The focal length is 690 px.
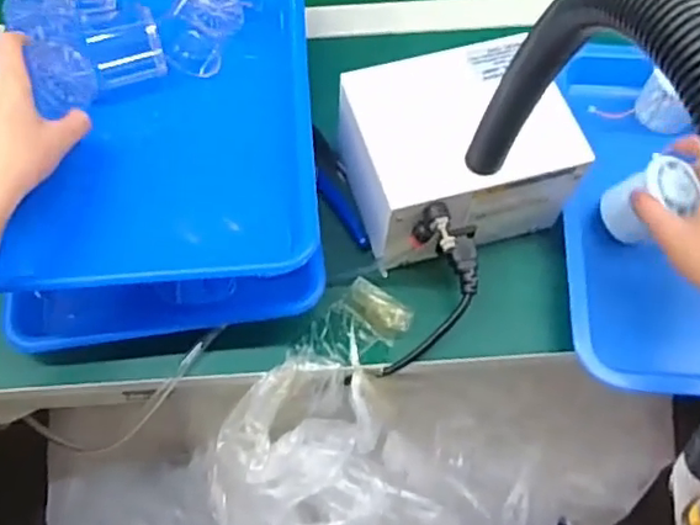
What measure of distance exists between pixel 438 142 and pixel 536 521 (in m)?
0.389

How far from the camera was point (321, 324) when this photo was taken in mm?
555

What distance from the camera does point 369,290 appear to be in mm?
550

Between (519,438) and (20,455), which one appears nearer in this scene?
(519,438)

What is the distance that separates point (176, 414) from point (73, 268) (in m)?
0.238

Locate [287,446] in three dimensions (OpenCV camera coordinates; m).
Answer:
(-0.050, 0.147, 0.538)

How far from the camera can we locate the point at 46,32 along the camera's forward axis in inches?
21.30

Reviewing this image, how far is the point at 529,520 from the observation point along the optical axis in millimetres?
659

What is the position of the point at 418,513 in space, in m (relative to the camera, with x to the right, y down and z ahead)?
(0.053, 0.198, 0.536)

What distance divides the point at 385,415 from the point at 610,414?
28.3 cm

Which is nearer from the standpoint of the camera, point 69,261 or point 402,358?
point 69,261

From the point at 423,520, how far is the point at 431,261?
0.682 feet

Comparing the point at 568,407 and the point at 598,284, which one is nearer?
the point at 598,284

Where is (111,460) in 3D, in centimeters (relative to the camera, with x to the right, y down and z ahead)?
(-25.0, 20.7, 69.6)

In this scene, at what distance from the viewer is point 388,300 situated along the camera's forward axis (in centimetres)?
54.7

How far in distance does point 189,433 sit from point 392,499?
0.787 feet

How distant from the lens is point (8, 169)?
425 millimetres

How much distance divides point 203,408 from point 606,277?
1.287ft

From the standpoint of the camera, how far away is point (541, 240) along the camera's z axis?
589mm

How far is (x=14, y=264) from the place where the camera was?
469 millimetres

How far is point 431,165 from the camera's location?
1.665 ft

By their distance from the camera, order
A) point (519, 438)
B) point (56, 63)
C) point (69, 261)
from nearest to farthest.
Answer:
point (69, 261)
point (56, 63)
point (519, 438)

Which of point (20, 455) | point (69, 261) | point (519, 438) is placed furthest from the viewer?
point (20, 455)
